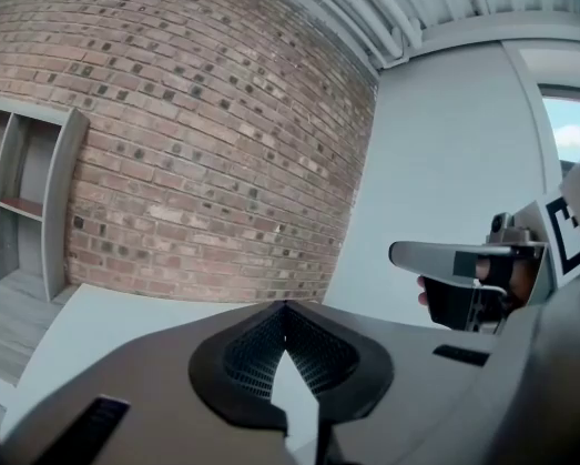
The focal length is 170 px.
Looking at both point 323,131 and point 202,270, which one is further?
point 323,131

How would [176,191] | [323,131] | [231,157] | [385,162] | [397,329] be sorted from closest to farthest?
[397,329], [176,191], [231,157], [323,131], [385,162]

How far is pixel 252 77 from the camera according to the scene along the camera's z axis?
540 mm

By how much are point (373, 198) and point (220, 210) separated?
906 millimetres

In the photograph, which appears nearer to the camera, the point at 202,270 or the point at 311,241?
the point at 202,270

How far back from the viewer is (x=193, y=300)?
2.084ft

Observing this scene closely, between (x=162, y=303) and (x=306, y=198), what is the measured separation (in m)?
0.804

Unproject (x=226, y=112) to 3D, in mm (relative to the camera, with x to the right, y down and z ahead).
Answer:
(-243, -462, 534)

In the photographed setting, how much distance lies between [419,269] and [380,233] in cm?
93.2

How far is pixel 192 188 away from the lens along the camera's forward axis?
542mm

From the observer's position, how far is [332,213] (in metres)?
0.982

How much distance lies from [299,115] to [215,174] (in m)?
0.502

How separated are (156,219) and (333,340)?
657 mm

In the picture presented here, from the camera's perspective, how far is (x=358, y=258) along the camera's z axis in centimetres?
101.9

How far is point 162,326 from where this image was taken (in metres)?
0.442

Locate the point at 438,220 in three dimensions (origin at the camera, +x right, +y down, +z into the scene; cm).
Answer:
(77.4, -5.4, 71.4)

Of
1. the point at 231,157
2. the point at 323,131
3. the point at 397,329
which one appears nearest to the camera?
the point at 397,329

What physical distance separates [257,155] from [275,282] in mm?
623

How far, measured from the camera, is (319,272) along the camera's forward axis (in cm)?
104.3

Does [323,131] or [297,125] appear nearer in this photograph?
[297,125]

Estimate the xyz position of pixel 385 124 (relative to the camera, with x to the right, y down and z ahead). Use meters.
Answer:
(0.695, -0.766, 0.986)

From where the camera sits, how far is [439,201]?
0.718m

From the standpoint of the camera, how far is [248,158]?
634 mm
